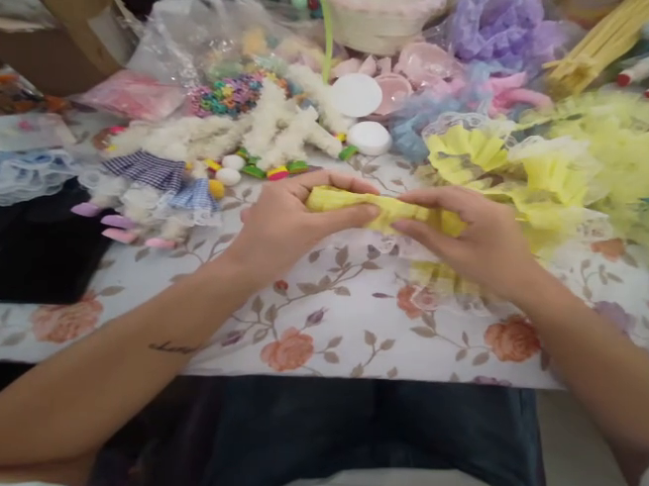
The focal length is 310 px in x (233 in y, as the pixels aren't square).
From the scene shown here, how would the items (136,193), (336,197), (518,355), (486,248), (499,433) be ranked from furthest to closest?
(499,433) → (136,193) → (518,355) → (336,197) → (486,248)

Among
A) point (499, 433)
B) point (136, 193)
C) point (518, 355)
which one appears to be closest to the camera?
point (518, 355)

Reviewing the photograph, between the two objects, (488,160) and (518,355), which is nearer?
(518,355)

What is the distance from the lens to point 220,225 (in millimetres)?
293

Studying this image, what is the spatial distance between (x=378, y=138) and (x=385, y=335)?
10.71 inches

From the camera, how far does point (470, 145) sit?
278mm

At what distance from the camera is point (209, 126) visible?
331 mm

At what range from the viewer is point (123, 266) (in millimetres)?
301

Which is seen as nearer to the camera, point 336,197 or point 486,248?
point 486,248

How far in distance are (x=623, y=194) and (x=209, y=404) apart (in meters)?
0.613

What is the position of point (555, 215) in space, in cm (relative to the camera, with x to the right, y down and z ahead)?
(20.6, -3.2, 24.8)

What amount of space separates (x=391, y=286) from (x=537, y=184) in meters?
0.175

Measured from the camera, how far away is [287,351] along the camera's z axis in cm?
26.2

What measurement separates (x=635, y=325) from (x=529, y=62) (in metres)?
0.379

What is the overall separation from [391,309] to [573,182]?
224 millimetres

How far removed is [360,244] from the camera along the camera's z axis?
0.296m

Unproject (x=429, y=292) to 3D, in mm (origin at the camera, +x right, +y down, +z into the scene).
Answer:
(94, 58, 268)

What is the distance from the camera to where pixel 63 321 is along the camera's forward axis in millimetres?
286

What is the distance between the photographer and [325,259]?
291mm

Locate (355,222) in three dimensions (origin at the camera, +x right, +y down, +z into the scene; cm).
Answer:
(2.3, -1.9, 21.8)

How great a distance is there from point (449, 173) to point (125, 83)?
346 mm

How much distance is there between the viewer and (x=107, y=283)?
0.969 ft
